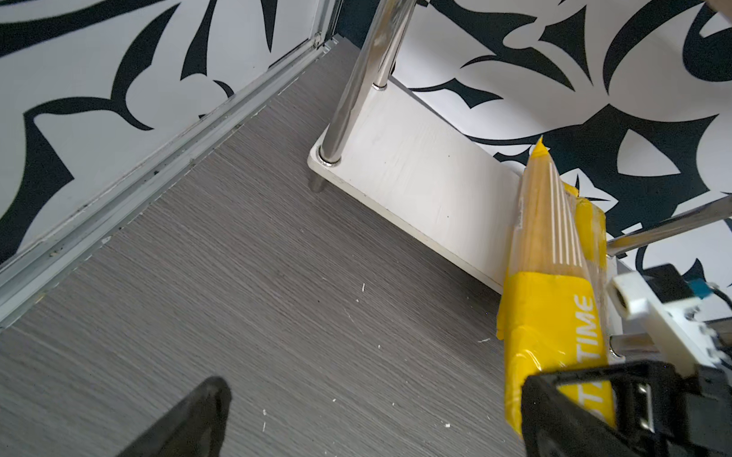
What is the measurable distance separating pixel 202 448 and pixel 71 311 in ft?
0.936

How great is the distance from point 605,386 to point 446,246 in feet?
0.611

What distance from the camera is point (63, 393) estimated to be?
24.1 centimetres

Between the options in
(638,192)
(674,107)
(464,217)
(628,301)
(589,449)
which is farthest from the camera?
(638,192)

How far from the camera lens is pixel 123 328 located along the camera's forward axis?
0.891 feet

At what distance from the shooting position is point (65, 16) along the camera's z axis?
0.760 ft

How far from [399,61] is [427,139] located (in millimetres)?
235

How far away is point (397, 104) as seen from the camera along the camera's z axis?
1.424ft

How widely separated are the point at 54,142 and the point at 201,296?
0.606ft

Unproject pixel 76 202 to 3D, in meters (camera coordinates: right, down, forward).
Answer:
(-0.310, -0.026, 0.324)

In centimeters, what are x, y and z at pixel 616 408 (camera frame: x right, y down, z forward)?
(18.4, 12.4, 22.3)

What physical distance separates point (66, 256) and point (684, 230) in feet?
2.457

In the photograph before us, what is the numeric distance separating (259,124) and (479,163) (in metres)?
0.325

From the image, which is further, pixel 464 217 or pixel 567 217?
pixel 464 217

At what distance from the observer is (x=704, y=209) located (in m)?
0.398

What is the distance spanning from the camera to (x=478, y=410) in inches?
14.53

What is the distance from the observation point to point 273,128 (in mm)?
422

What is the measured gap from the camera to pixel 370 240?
41.0 centimetres

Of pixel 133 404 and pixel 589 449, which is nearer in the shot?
pixel 589 449

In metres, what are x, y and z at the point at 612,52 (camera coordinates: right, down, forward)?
(0.361, -0.242, 0.440)

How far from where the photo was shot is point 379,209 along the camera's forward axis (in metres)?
0.362

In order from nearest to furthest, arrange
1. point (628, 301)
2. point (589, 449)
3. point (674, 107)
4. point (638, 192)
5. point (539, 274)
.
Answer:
1. point (589, 449)
2. point (628, 301)
3. point (539, 274)
4. point (674, 107)
5. point (638, 192)

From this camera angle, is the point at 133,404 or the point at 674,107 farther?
the point at 674,107
